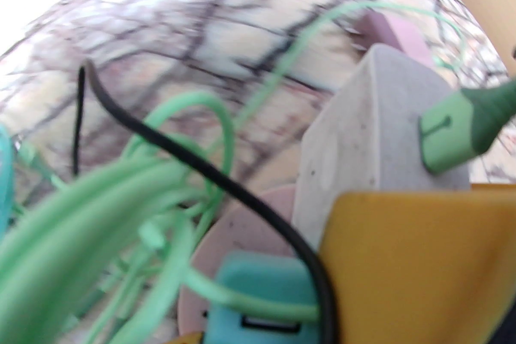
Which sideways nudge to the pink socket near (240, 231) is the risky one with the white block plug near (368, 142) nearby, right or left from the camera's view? right
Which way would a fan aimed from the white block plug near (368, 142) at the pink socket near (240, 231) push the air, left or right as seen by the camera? left
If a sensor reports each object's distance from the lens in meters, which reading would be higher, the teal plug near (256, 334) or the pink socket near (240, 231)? the pink socket
